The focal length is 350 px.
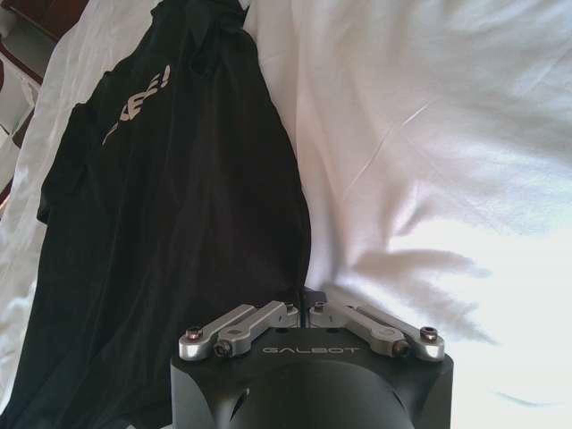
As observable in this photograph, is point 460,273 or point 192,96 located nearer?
point 460,273

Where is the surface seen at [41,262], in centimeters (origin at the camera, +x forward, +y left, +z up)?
(50.3, 34.8, -6.5)

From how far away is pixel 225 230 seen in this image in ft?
0.983

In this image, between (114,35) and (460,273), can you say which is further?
(114,35)

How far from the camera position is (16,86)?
10.107ft

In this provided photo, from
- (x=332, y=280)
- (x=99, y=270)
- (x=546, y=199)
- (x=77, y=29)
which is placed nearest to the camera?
(x=546, y=199)

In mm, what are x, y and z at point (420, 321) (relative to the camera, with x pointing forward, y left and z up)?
(193, -77, -57)

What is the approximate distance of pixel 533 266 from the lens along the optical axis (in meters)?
0.166

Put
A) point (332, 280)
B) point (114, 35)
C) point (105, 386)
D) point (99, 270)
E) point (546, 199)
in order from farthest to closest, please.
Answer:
point (114, 35) → point (99, 270) → point (105, 386) → point (332, 280) → point (546, 199)

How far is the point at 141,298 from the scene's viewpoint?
1.171 feet

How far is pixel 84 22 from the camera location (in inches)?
47.75

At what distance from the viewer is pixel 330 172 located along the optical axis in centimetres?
24.9

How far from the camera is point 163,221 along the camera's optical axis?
382 mm

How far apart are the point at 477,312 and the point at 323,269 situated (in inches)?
3.62

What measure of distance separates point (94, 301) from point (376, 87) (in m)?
0.377

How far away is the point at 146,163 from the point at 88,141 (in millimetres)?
238

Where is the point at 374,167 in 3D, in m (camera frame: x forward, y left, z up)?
(0.227, -0.060, 0.032)

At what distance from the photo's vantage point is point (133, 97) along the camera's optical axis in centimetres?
57.4

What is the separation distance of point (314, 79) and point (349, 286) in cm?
17.1

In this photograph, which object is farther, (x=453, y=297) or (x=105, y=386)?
(x=105, y=386)

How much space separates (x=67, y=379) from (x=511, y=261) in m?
0.436

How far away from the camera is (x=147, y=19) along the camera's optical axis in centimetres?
72.2

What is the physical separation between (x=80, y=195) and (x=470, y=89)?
21.03 inches
